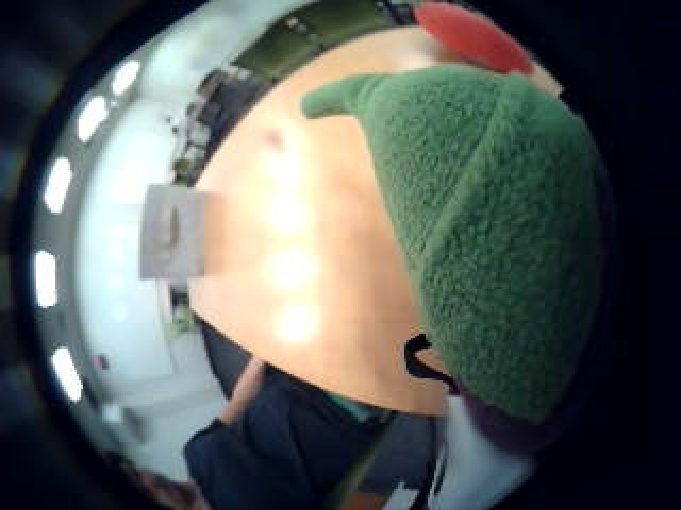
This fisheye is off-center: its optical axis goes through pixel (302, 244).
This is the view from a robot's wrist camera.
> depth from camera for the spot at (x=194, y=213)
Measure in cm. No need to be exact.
38cm
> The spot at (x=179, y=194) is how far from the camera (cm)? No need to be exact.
35cm
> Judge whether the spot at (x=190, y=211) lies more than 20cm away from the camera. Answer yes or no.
yes
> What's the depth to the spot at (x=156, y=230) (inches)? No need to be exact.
12in
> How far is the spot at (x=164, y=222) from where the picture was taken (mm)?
316mm
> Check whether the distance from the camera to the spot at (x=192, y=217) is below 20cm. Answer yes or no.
no
